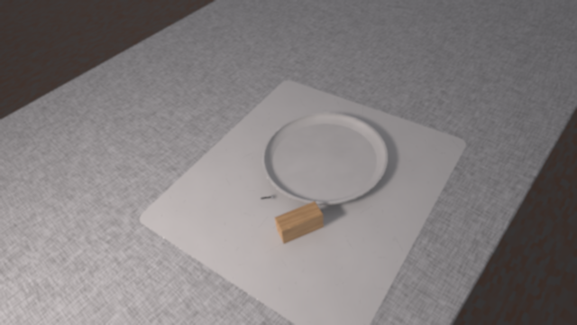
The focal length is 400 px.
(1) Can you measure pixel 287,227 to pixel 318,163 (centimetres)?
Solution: 14 centimetres
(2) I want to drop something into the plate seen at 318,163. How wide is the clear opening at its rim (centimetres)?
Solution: 19 centimetres
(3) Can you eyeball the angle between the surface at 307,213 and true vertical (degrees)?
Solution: 89°
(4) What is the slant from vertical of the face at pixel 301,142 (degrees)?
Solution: 90°
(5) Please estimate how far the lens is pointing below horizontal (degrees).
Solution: 47°
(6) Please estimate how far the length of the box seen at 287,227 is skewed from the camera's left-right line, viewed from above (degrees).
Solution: 23°
